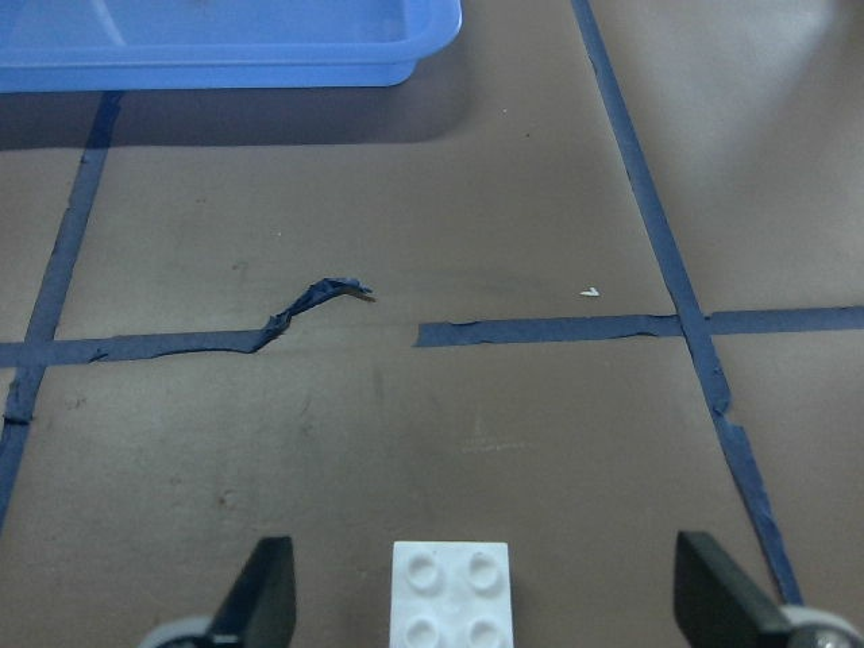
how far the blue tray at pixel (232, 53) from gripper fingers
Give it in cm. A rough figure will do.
22 cm
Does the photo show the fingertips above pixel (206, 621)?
yes
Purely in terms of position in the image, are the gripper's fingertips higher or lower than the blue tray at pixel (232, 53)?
lower
